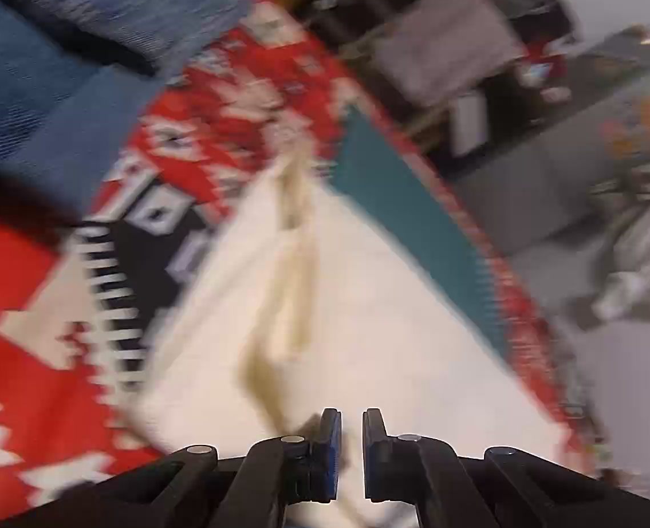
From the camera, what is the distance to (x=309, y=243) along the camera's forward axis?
0.218 meters

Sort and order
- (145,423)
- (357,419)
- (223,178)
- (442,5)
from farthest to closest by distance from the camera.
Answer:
1. (442,5)
2. (223,178)
3. (357,419)
4. (145,423)

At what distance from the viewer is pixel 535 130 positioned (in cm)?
151.5

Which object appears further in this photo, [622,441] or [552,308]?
[552,308]

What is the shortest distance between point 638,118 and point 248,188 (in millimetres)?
1802

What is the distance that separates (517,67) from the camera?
1493 millimetres

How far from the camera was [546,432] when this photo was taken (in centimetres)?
37.4

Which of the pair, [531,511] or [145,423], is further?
[145,423]

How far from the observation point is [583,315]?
150.5cm

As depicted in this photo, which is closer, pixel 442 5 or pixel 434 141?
pixel 442 5

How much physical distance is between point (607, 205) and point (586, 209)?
0.160 metres

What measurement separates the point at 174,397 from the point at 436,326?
204mm

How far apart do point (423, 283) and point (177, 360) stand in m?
0.211

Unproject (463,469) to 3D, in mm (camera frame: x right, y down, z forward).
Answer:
(30, 44, 80)

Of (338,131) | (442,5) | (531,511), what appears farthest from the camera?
(442,5)

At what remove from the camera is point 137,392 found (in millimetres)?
127

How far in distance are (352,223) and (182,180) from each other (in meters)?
0.111

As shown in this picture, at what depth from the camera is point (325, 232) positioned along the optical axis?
23.4 cm

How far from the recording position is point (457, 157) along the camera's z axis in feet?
5.734

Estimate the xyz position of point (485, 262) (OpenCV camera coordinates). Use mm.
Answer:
(219, -5, 558)

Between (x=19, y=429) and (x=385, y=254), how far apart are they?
0.234m

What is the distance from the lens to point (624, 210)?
1451mm

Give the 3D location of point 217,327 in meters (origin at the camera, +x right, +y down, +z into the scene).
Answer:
(-0.041, 0.024, 0.159)
